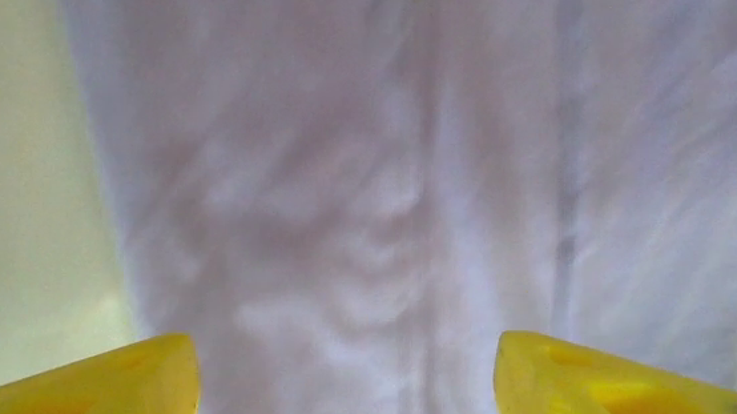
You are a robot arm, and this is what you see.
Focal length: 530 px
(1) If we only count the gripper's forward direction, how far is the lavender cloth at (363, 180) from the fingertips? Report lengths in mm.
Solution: roughly 82 mm
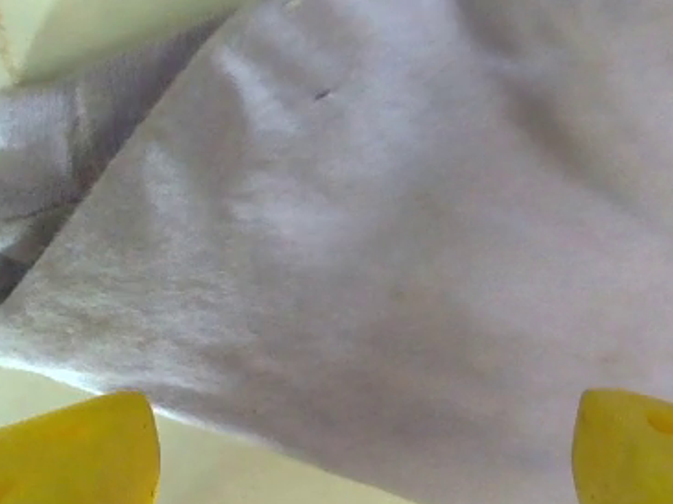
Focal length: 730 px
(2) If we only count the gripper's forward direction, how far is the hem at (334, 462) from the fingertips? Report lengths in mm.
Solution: roughly 34 mm
